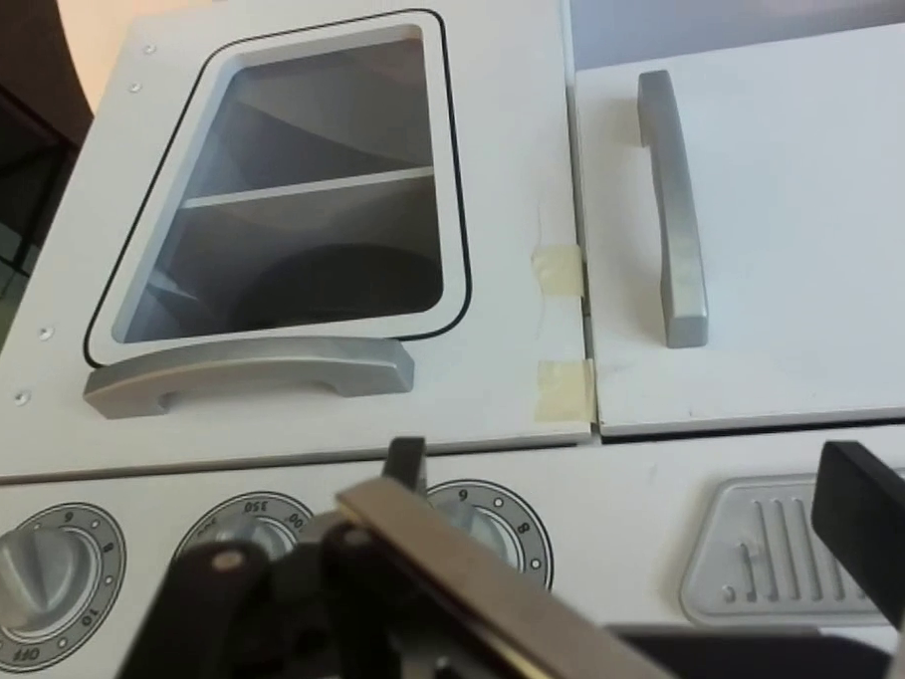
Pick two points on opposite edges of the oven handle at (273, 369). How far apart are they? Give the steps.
Actual size ≈ 12.0 cm
Endpoints: (85, 386), (411, 357)
Size in pixels = √((411 − 85)² + (386 − 357)²) = 327 px
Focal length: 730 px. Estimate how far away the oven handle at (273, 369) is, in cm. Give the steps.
Depth = focal length × actual size / size in pixels = 730 × 12.0 / 327 = 26.8 cm
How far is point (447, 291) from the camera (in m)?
0.278
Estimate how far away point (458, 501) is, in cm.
23.4
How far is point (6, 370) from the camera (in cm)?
30.0
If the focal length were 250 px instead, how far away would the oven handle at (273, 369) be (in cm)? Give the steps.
Depth = focal length × actual size / size in pixels = 250 × 12.0 / 327 = 9.2 cm
